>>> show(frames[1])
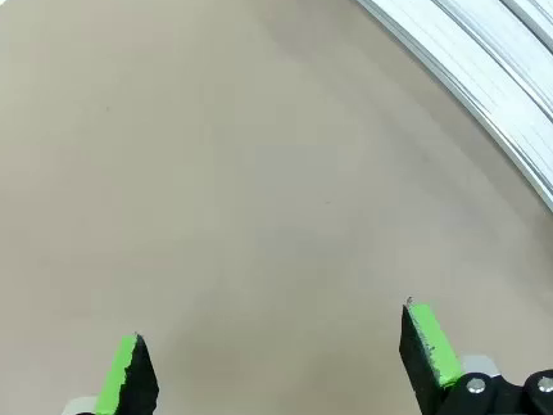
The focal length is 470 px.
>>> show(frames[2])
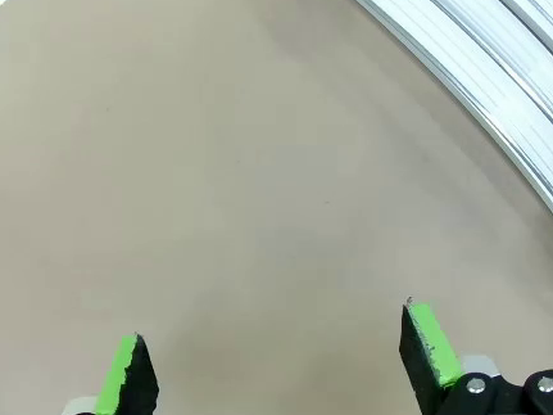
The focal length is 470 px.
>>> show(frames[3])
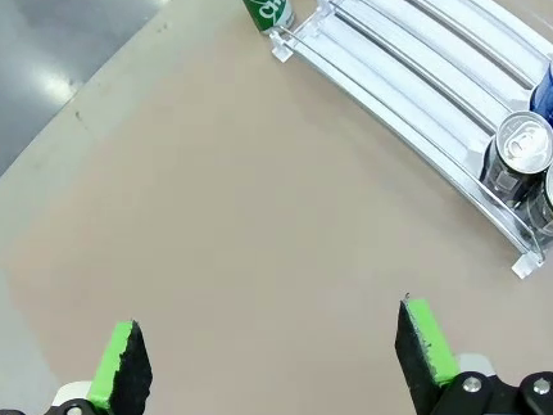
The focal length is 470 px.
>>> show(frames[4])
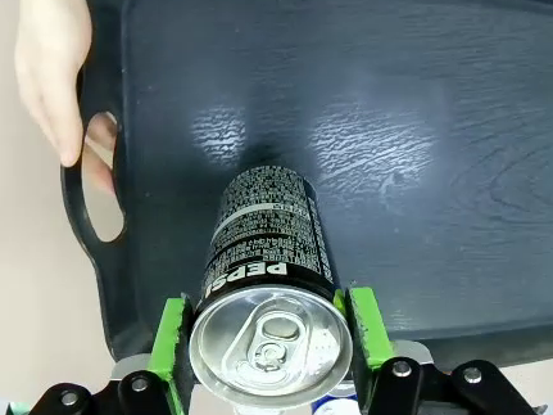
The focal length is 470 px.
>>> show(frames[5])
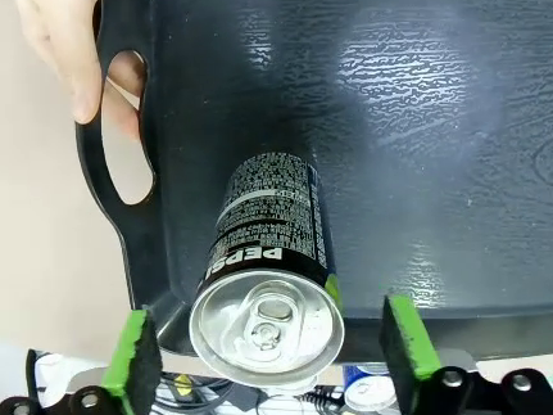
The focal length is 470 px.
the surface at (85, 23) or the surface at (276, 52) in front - the surface at (85, 23)
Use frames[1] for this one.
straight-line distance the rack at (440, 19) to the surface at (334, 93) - 8 cm
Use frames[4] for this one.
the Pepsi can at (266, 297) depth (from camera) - 13 cm
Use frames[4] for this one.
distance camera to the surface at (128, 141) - 30 cm
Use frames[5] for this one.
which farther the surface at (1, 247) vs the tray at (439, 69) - the surface at (1, 247)
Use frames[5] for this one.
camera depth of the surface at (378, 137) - 30 cm
